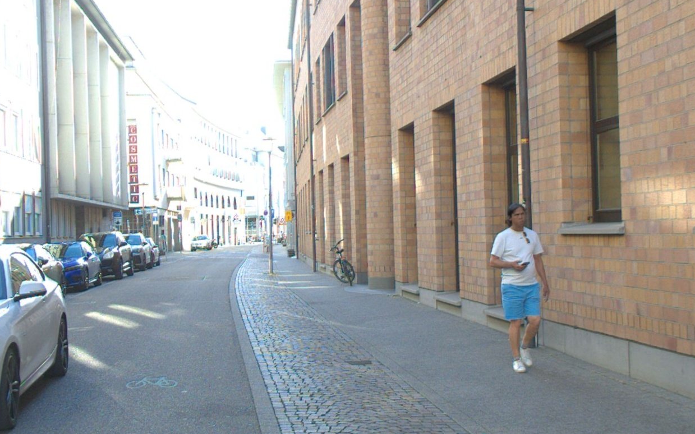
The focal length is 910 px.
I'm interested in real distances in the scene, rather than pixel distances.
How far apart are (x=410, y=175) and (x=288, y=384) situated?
10.6 m

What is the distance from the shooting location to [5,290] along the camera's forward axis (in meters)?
8.92

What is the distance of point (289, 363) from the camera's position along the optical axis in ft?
35.2

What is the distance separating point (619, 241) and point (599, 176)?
1441 mm

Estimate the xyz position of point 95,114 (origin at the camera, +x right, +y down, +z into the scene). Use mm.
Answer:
(-13105, -5058, 46534)

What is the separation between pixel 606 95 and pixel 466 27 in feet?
13.7

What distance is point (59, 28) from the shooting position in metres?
39.3

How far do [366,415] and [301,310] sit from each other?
9925mm

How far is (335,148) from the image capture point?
2808 centimetres

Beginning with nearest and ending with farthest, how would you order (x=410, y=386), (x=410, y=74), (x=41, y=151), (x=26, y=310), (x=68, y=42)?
(x=26, y=310)
(x=410, y=386)
(x=410, y=74)
(x=41, y=151)
(x=68, y=42)

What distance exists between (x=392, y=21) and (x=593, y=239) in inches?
437

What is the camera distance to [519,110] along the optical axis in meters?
12.0

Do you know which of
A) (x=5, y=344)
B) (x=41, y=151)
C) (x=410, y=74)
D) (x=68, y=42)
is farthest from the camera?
(x=68, y=42)

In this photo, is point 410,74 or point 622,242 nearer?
point 622,242

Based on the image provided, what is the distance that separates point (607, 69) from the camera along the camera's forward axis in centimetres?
1073

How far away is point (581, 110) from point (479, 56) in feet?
11.1

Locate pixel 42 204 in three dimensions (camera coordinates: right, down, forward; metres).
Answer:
(-11.81, -0.45, 34.55)

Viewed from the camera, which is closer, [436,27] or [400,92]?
[436,27]

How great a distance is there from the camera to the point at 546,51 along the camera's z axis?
11046 mm

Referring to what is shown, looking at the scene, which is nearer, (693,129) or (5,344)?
(5,344)

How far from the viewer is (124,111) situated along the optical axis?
56580 mm

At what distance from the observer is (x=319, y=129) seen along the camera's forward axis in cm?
3263

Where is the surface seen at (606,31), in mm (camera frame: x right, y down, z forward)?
(2836, -1944, 10106)
